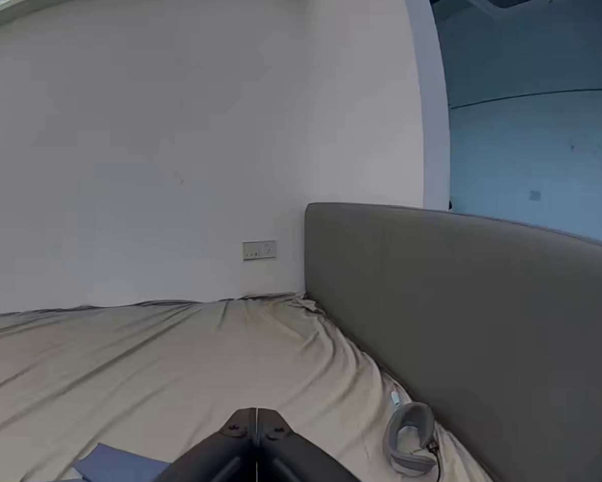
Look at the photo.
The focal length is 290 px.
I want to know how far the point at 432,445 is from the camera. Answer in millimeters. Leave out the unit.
506
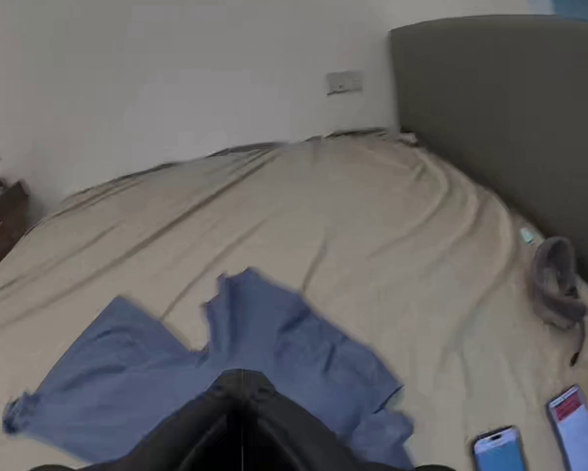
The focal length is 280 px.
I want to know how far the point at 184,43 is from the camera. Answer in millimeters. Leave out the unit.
1022
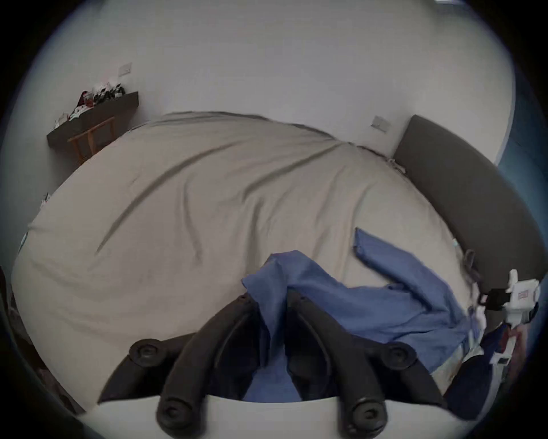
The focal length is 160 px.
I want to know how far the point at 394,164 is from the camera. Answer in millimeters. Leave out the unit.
1020
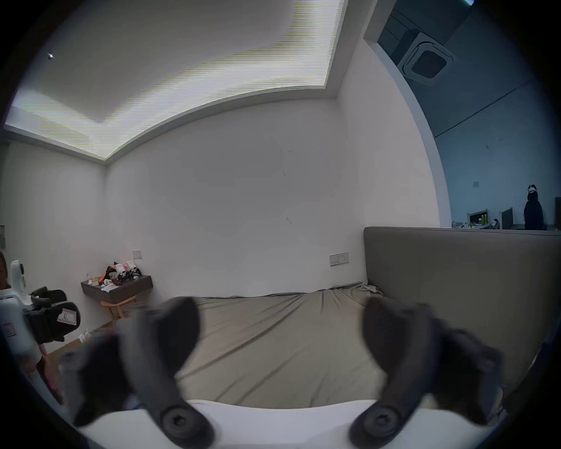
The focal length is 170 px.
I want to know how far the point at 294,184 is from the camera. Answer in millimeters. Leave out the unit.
1390
